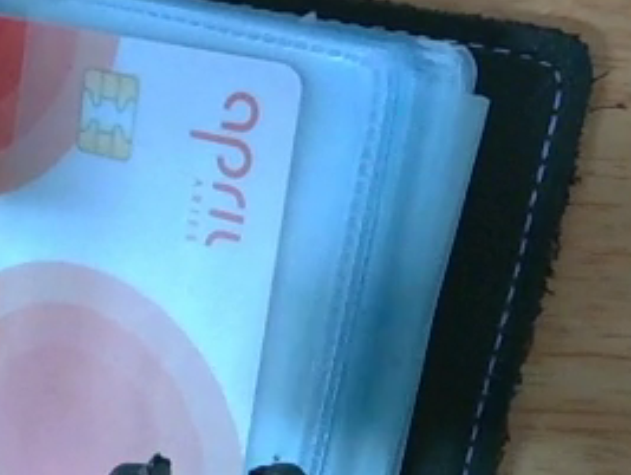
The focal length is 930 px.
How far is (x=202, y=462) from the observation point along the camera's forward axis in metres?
0.12

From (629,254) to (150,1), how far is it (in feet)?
0.21

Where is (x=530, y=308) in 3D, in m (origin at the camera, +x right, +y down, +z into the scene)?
(0.025, 0.008, 0.115)

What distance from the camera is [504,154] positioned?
112mm

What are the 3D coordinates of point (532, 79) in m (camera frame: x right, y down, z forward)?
(0.025, -0.018, 0.110)

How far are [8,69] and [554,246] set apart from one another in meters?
0.07

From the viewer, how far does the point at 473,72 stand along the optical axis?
107mm

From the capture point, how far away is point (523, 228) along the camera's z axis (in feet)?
0.37

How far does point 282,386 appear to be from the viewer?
0.12 m

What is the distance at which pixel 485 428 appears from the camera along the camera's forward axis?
0.12m

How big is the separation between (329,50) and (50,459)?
0.07m

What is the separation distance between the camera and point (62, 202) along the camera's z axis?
12.2cm

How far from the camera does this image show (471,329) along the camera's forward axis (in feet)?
0.38

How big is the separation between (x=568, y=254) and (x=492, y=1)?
0.03m

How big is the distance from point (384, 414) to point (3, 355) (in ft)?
0.18

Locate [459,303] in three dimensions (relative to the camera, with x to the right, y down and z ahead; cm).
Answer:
(1.7, 0.8, 11.6)

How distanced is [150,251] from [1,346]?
0.03m

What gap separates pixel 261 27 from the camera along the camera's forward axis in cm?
10.9
